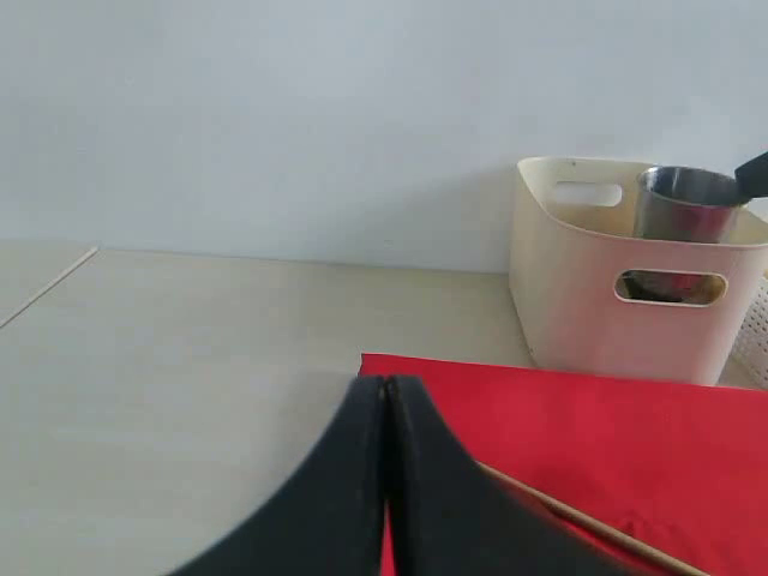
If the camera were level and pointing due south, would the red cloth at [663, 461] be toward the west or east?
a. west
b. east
a. west
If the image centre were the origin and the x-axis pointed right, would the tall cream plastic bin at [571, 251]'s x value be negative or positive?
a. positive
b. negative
a. positive
